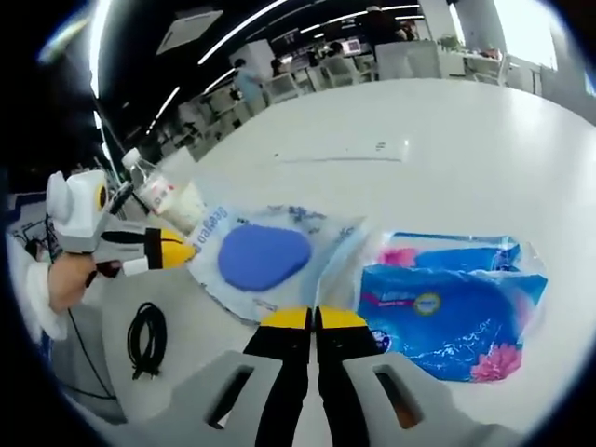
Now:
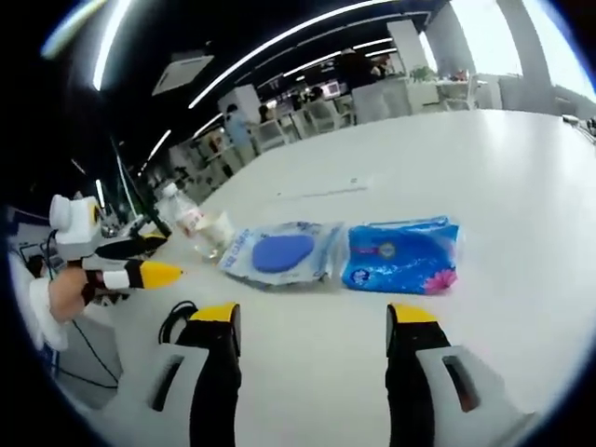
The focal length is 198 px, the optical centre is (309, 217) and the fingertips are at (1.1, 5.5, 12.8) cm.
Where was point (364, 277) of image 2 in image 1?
[383, 342]
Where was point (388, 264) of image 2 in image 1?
[427, 328]
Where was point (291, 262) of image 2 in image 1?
[274, 277]
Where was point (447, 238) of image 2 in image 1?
[523, 292]
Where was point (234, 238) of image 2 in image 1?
[203, 218]
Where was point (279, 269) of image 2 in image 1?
[253, 287]
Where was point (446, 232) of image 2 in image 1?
[525, 283]
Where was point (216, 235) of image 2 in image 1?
[181, 220]
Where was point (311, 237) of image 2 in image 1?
[307, 237]
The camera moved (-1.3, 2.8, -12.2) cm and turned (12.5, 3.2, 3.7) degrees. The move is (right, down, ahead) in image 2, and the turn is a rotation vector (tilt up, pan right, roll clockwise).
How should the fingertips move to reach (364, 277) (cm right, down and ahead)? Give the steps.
Match in image 1: (383, 342)
Lens distortion: too large to triangulate
Depth ~ 20.6 cm
Right of the camera ~ 6.1 cm
Down from the camera ~ 6.6 cm
Offset = (right, down, depth) - fingertips = (6.1, 6.6, 20.6) - (1.1, 5.5, 12.8) = (5.0, 1.1, 7.8) cm
Between the fingers? no
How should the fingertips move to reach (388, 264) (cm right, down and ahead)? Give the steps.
Match in image 1: (427, 328)
Lens distortion: too large to triangulate
Depth ~ 20.4 cm
Right of the camera ~ 8.9 cm
Down from the camera ~ 5.3 cm
Offset = (right, down, depth) - fingertips = (8.9, 5.3, 20.4) - (1.1, 5.5, 12.8) = (7.8, -0.2, 7.6) cm
Between the fingers? no
